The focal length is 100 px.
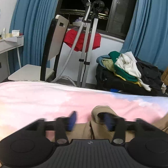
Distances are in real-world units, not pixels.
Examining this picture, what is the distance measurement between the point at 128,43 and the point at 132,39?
0.084 meters

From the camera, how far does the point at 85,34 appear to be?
2.669 feet

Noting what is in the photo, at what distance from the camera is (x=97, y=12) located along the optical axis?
601mm

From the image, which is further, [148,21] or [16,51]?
[16,51]

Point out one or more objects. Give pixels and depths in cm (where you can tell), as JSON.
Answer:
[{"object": "tan garment", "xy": [102, 111]}, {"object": "pastel bed sheet", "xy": [37, 98]}, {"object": "garment steamer pole", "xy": [85, 38], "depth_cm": 83.3}, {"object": "dressing table", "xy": [1, 44]}, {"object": "chair", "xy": [53, 42]}]

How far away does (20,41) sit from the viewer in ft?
3.598

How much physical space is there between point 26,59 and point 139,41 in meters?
1.734

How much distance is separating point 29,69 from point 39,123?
36.11 inches

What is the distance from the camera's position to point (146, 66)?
2.668 feet

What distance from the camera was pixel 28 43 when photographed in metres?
1.214

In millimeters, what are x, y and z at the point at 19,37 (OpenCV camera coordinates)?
(-941, -680, 1028)

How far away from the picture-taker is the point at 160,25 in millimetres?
886

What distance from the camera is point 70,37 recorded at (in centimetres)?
86.7

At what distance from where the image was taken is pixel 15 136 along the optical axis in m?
0.053

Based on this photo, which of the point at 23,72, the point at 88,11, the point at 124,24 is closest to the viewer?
the point at 88,11

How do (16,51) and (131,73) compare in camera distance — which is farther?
(16,51)

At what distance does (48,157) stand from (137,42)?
1.427m

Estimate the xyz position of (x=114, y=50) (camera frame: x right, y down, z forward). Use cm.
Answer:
(41.5, -47.4, 123.8)
